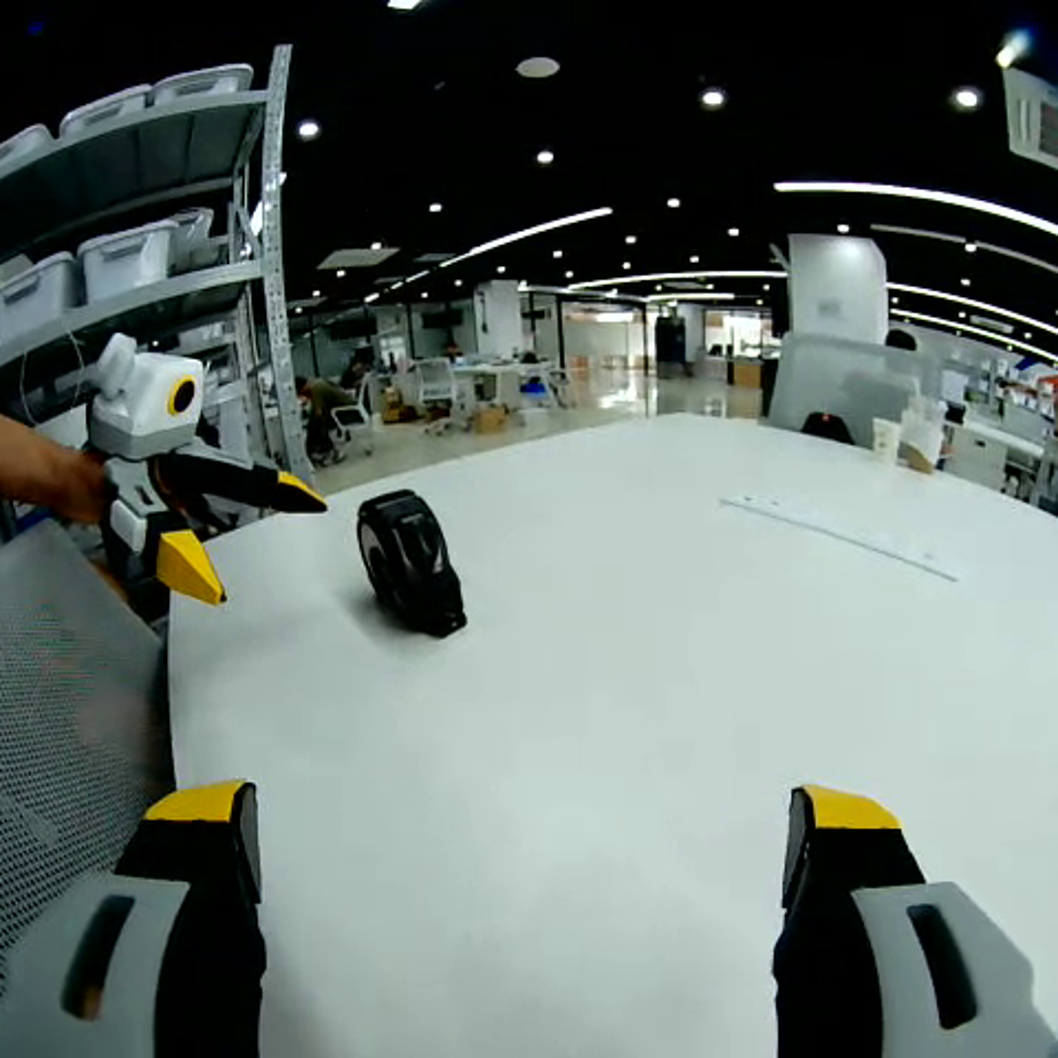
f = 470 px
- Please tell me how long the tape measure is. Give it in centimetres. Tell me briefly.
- Looks like 10.3 cm.
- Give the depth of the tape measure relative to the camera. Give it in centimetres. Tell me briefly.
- 29.7 cm.
